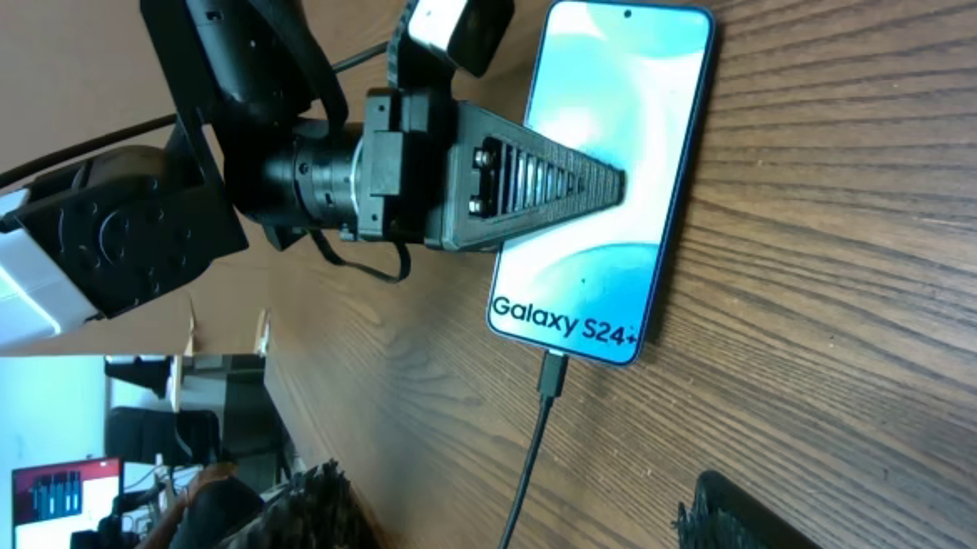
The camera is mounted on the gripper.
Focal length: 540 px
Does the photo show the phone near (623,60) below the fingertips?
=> No.
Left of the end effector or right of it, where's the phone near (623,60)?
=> Right.
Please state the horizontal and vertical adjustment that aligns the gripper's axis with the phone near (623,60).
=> Right 41 mm, then up 67 mm.
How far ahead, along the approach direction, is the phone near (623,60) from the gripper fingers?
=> 191 mm.
